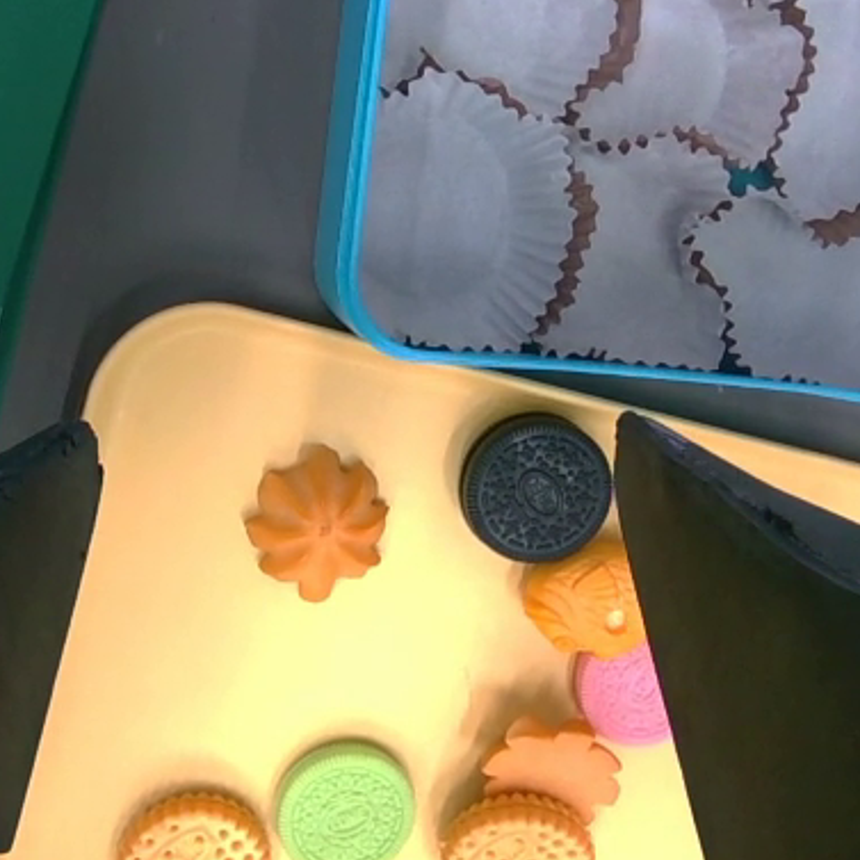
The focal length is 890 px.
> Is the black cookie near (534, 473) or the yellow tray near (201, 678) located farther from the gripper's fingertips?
yellow tray
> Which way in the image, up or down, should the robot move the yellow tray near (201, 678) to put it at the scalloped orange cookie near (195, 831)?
down
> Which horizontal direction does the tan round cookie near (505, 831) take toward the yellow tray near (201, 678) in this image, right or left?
left
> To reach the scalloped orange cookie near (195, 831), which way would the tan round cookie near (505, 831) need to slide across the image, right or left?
left
